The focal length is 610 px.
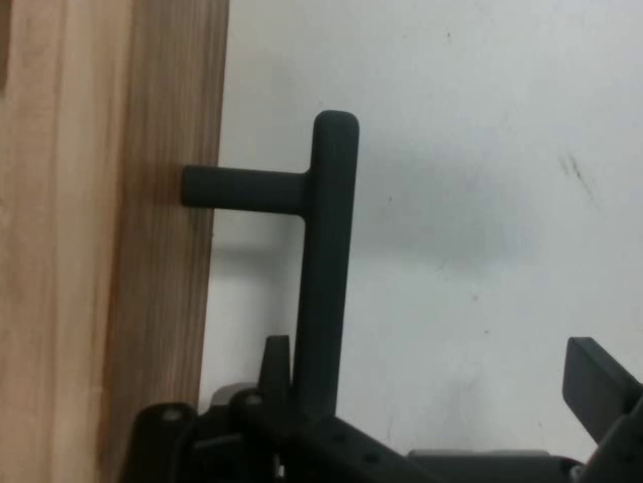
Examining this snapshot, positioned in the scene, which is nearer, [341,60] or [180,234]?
[180,234]

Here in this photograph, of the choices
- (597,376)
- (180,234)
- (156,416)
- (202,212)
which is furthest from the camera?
(202,212)

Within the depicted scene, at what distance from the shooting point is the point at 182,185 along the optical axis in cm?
20.9

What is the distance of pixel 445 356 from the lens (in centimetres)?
27.2

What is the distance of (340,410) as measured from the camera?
273 mm

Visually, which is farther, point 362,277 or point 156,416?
point 362,277

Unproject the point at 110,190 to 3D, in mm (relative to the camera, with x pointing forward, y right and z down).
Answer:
(158, -54, -13)

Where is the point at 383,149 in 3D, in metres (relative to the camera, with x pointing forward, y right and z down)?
(0.272, 0.027, -0.041)

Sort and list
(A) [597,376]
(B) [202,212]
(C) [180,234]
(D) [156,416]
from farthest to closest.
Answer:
(B) [202,212], (C) [180,234], (A) [597,376], (D) [156,416]

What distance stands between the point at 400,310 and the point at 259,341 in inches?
2.53

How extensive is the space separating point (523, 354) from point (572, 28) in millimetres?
143

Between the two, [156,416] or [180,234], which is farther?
[180,234]

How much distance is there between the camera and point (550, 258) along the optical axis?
27.0 centimetres

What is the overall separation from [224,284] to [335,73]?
10.6 centimetres

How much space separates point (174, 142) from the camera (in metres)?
0.202

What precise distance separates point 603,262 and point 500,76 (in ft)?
0.302

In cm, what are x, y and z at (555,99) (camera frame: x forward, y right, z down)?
(27.0, 10.2, -6.2)

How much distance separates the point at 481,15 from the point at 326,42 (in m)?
0.068

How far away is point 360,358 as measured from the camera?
27.3 centimetres

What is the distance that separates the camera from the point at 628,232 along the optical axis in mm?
269

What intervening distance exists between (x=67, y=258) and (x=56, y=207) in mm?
13

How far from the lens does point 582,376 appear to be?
0.165 meters

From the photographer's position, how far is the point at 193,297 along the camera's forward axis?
0.802ft
